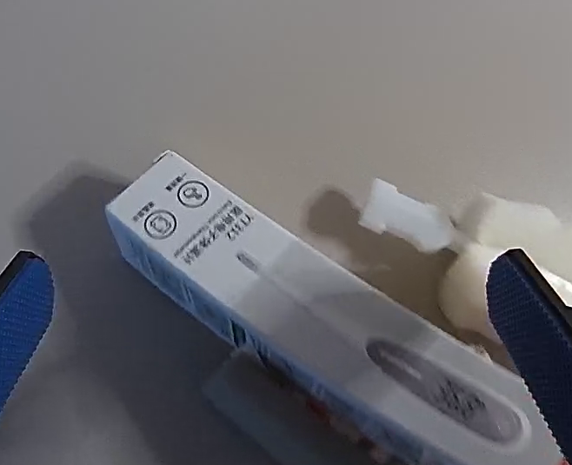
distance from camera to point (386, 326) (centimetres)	12.4
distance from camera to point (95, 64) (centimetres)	16.8
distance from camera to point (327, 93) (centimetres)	19.4
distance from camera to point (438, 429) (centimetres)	11.1
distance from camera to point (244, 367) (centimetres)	13.2
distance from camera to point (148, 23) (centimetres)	17.8
